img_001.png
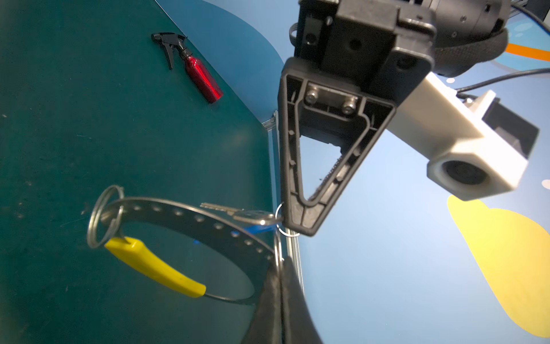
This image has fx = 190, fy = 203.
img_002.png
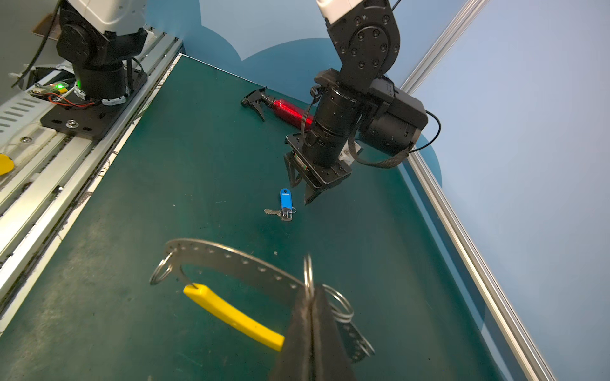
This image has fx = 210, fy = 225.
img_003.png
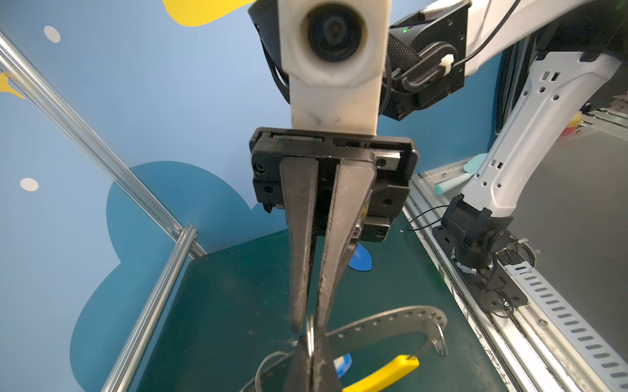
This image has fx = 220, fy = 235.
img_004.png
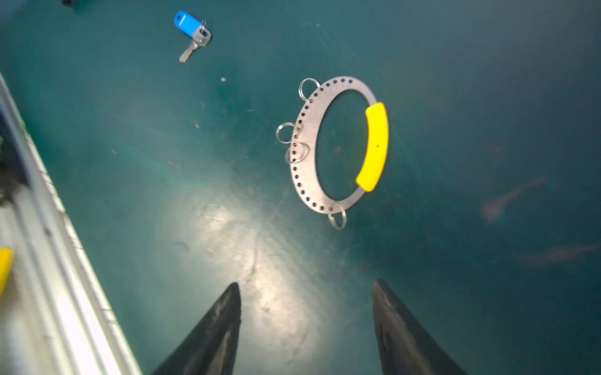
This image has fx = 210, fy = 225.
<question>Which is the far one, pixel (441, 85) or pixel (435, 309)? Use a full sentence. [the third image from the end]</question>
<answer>Between pixel (441, 85) and pixel (435, 309), the more distant from the lens is pixel (441, 85).</answer>
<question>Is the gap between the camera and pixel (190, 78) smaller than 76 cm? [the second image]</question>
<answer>Yes.</answer>
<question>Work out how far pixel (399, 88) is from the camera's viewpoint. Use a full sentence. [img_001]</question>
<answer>Relative to the camera, pixel (399, 88) sits at a depth of 10.7 cm.</answer>
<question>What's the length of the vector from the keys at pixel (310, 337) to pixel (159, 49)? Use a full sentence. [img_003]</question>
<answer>The real-world distance between the keys at pixel (310, 337) and pixel (159, 49) is approximately 59.8 cm.</answer>
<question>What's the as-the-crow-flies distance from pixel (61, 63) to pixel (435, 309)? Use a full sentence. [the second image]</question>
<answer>distance from pixel (61, 63) to pixel (435, 309) is roughly 80.1 cm</answer>
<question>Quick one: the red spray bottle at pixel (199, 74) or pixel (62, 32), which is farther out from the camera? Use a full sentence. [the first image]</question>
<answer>Comparing the red spray bottle at pixel (199, 74) and pixel (62, 32), the more distant object is the red spray bottle at pixel (199, 74).</answer>
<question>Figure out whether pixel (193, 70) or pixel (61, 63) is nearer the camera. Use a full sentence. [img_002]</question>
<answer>Between pixel (61, 63) and pixel (193, 70), the one more in the foreground is pixel (61, 63).</answer>
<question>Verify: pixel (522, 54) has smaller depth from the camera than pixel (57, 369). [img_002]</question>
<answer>No.</answer>
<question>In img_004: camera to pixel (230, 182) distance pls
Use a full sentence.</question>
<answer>The image puts pixel (230, 182) at a depth of 23.2 cm.</answer>
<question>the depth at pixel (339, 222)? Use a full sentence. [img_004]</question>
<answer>Measured from the camera, pixel (339, 222) is 19.7 cm away.</answer>
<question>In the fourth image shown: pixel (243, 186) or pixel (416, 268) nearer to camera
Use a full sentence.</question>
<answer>Of pixel (243, 186) and pixel (416, 268), the lower depth value goes to pixel (416, 268).</answer>
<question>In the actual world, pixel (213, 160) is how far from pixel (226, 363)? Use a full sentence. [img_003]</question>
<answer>distance from pixel (213, 160) to pixel (226, 363) is roughly 46.4 cm</answer>
